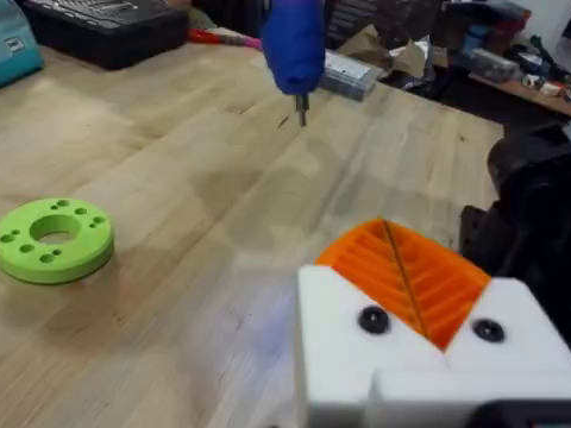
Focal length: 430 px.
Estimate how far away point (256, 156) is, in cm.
55.7
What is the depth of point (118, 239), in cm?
38.8
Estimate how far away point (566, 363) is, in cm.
10.1
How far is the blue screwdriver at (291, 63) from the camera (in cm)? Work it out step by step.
Real size: about 3.9 cm
Edge pixels: (267, 63), (324, 63)
Size in the image = 324 - 267 = 57 px
Depth = focal length * real size / size in the image = 430 * 3.9 / 57 = 29.4 cm
